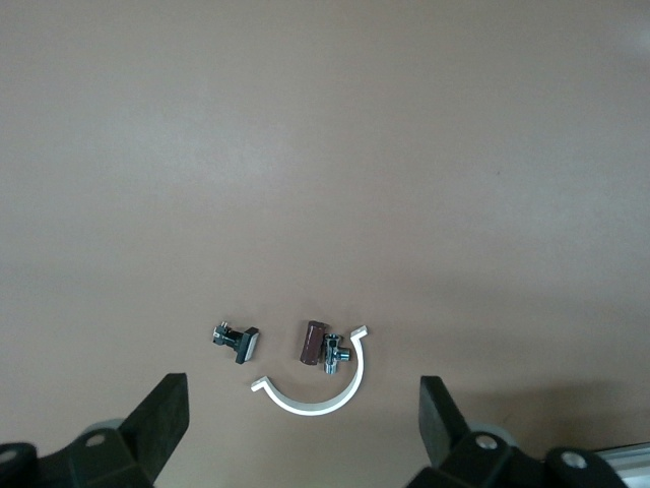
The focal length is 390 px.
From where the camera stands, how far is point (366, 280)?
599mm

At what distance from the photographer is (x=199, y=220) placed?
596mm

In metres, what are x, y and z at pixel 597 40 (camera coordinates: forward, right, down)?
(0.557, 0.384, -0.297)

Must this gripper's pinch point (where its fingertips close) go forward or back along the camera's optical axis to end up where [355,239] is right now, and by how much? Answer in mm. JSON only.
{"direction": "forward", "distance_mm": 429}

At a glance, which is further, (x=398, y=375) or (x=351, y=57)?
(x=398, y=375)

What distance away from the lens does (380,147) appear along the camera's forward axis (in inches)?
22.79

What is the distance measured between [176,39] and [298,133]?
22.3cm

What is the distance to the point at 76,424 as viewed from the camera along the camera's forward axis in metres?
0.633

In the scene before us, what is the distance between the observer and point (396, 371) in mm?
613

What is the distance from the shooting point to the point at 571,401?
613 mm

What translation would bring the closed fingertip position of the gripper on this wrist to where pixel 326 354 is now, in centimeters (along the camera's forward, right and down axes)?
(43.1, 0.8, 9.8)

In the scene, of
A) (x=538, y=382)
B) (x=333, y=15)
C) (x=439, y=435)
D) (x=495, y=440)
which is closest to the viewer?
(x=495, y=440)

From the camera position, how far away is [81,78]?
577 millimetres

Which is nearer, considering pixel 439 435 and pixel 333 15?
pixel 439 435

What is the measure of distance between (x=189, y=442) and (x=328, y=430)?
227 millimetres

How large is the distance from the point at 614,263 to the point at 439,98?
36.4cm

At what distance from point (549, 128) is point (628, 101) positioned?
0.381 ft

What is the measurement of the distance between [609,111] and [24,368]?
0.977 metres

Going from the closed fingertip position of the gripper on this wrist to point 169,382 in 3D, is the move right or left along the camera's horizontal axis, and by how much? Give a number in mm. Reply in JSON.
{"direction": "left", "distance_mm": 46}

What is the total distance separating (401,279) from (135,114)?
468mm

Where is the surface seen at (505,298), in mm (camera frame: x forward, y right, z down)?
(598, 270, 76)

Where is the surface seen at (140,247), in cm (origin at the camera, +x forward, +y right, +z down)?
(60.2, -28.8, -0.1)

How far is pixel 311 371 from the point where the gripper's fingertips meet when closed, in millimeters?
471

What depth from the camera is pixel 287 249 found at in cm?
59.8

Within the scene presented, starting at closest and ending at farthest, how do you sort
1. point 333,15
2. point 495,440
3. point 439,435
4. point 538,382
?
point 495,440, point 439,435, point 333,15, point 538,382

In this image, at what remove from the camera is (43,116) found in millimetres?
584

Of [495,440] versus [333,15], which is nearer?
[495,440]
